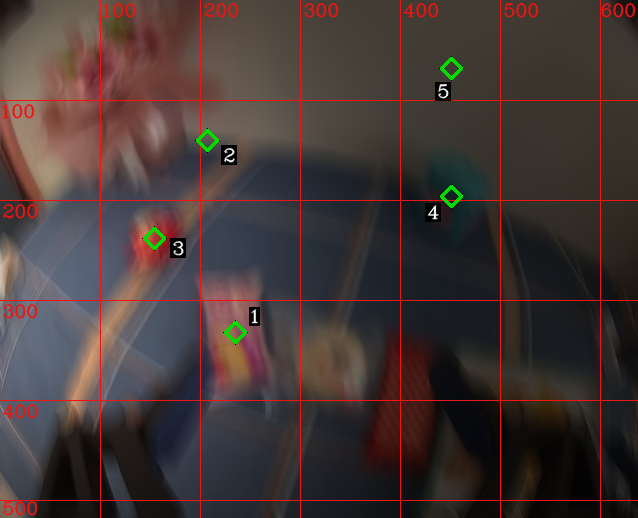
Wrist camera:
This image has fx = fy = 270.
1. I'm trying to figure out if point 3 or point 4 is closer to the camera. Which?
point 3
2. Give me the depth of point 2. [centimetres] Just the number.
44.4
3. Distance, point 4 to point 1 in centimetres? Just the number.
27.7
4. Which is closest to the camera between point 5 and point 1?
point 1
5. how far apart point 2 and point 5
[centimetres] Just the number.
42.8
